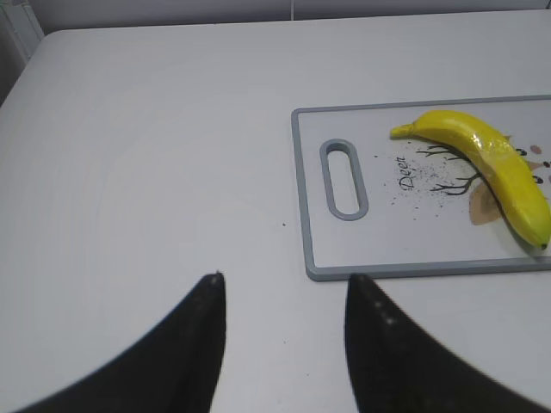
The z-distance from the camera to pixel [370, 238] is 391 millimeters.
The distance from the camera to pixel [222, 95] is 540 millimeters.
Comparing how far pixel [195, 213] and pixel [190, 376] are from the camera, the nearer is pixel [190, 376].
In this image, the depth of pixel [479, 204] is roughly 412 millimeters.
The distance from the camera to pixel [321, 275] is 367 millimeters.
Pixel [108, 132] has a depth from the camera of 501 millimeters.
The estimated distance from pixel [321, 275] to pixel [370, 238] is 61 millimeters.
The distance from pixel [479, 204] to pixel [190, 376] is 393 millimeters.
